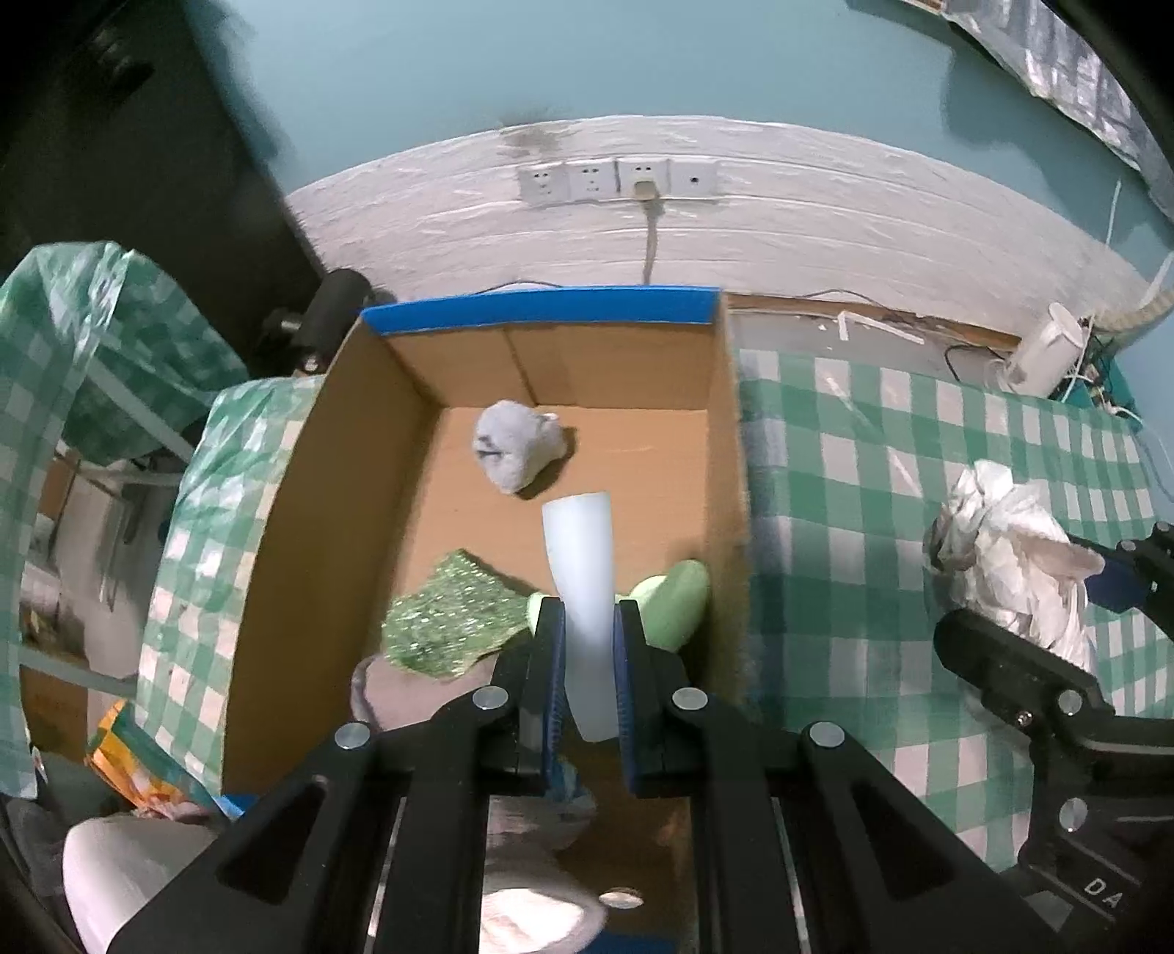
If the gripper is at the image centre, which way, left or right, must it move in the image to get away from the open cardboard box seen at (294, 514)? Right.
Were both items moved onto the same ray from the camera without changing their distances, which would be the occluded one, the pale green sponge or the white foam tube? The pale green sponge.
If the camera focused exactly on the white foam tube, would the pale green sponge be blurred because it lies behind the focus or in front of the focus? Behind the focus.
